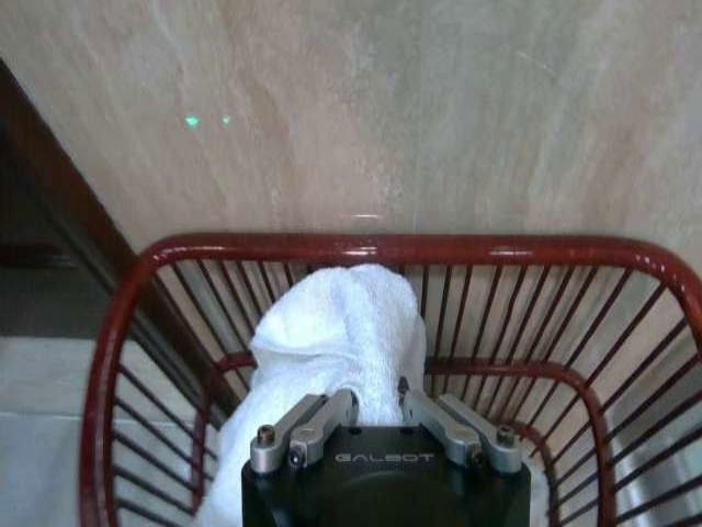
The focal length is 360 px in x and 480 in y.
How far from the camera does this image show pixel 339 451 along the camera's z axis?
0.432 feet

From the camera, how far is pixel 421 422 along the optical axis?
0.493 ft

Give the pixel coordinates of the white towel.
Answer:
(349, 329)

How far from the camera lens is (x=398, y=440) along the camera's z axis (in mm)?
137

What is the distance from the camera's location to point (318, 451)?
0.127 meters

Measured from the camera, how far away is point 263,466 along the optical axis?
0.120 metres

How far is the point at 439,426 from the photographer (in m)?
0.138
